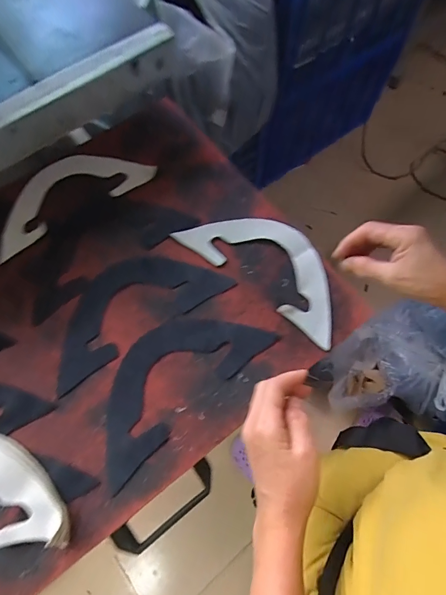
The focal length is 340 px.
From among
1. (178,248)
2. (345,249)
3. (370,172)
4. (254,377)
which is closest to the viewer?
(345,249)

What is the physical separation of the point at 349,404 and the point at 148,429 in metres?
0.786

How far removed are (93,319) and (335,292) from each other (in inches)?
13.10

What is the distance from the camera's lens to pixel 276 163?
1.245 metres

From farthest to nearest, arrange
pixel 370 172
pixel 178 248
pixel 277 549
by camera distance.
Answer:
pixel 370 172 > pixel 178 248 > pixel 277 549

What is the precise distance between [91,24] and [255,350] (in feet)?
1.767

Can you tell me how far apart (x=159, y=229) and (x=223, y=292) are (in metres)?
0.136

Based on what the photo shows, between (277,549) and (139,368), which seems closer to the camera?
(277,549)

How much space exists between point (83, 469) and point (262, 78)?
0.916 metres

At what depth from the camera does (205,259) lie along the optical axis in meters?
0.494

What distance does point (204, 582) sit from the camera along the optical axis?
3.318ft

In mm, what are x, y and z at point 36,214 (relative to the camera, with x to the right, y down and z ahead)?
(-279, -124, 511)

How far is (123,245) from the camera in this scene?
0.491 m

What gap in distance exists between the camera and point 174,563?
39.93 inches

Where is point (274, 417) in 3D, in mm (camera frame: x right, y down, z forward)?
(45, 105, 299)

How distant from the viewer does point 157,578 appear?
3.273ft

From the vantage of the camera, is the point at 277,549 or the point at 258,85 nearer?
the point at 277,549

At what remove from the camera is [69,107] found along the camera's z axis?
45.1 cm

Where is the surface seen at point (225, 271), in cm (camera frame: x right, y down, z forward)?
(0.4, -3.7, 48.5)

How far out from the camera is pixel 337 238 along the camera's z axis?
4.900ft

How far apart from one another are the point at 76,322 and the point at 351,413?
0.988 meters

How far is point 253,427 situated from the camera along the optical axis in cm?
30.2

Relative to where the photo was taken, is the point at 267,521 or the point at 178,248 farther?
the point at 178,248
